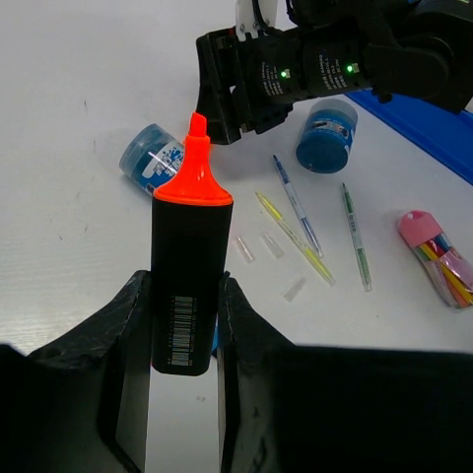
**how long is the orange highlighter @ (193, 207)
Reply in plain English.**
The physical length of the orange highlighter @ (193, 207) comes to roughly 96 millimetres.

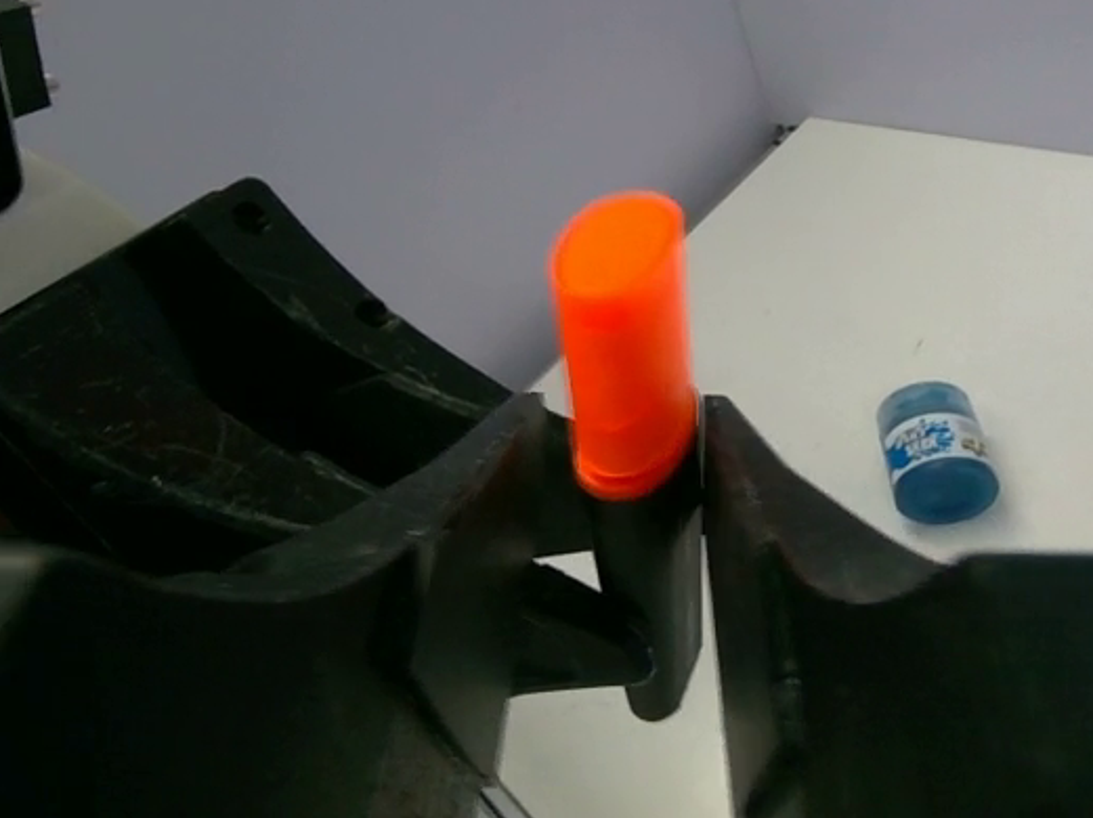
**how long is the small orange cap @ (619, 265)
Reply in plain English.**
The physical length of the small orange cap @ (619, 265) comes to roughly 43 millimetres.

